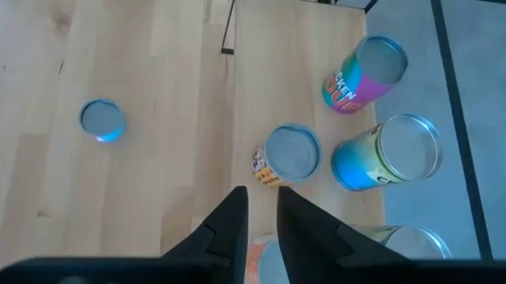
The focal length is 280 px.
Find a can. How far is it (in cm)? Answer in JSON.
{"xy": [371, 71], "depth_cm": 30.5}
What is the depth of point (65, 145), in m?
0.460
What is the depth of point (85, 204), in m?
0.444
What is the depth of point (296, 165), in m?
0.297
